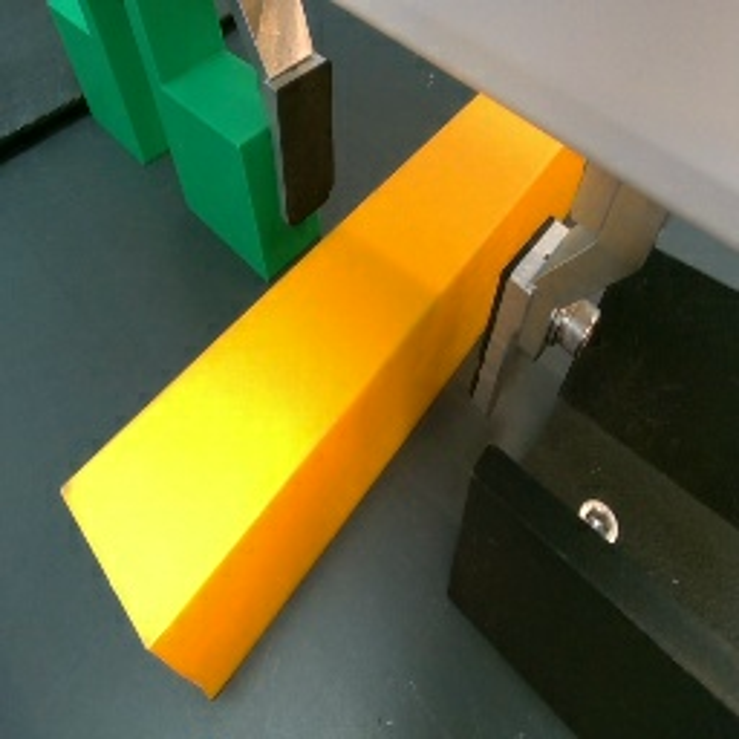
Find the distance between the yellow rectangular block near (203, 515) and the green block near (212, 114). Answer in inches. approx. 4 in
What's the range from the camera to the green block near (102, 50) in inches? approx. 8 in
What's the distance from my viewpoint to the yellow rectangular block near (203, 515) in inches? approx. 4 in
